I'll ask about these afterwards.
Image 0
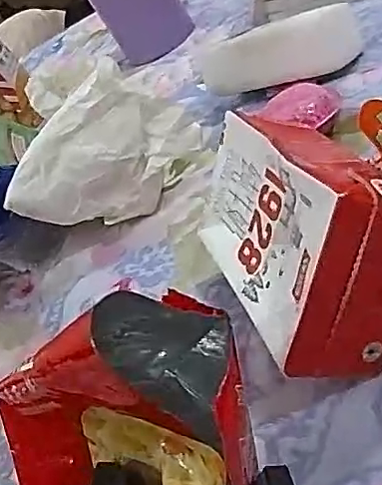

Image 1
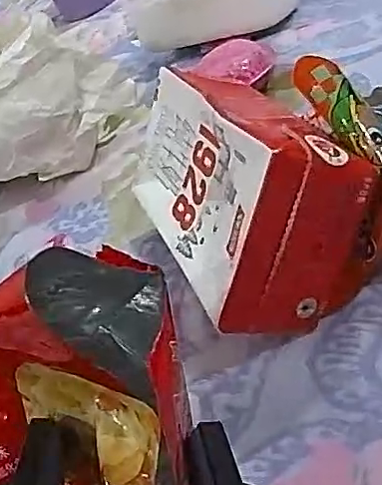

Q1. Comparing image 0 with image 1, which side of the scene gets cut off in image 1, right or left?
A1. left

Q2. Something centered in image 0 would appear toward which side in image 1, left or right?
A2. left

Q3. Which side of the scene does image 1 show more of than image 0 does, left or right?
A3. right

